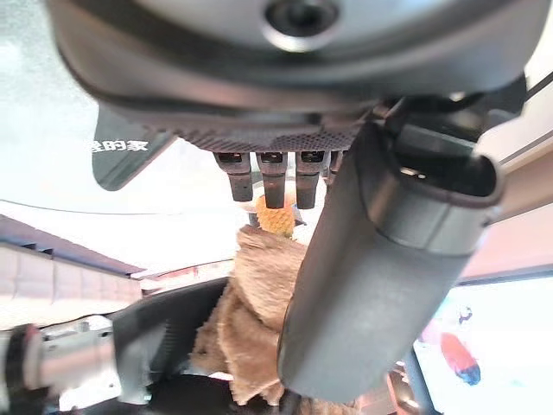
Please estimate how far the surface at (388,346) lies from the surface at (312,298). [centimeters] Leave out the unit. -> 2.4
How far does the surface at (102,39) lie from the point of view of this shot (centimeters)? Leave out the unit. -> 4.5
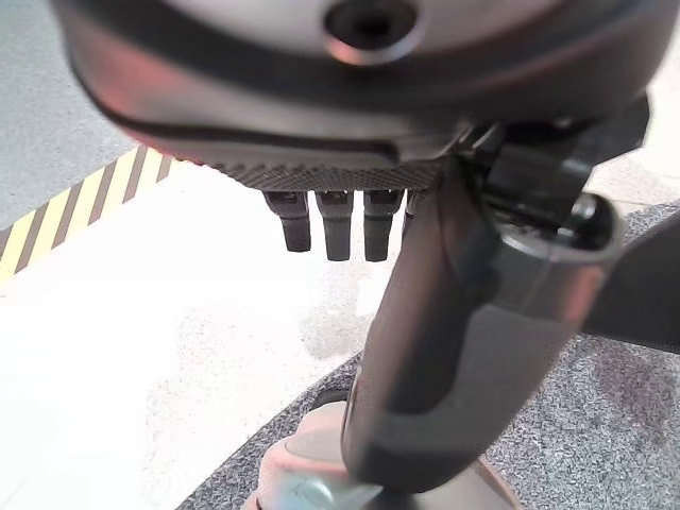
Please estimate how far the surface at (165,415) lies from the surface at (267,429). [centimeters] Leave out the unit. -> 13.7
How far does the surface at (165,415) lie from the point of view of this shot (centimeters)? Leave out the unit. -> 43.2
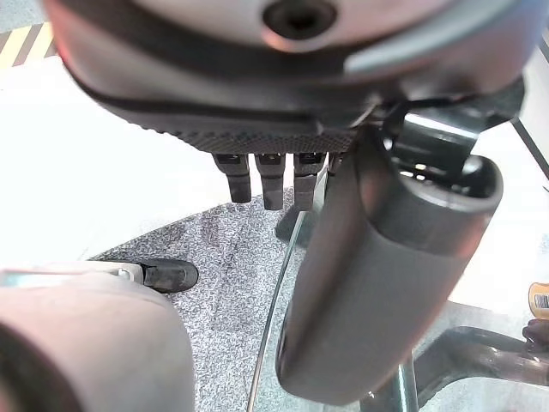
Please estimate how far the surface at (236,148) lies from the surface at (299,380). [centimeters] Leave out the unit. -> 7.5
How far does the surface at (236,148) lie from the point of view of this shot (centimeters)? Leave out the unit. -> 8.5
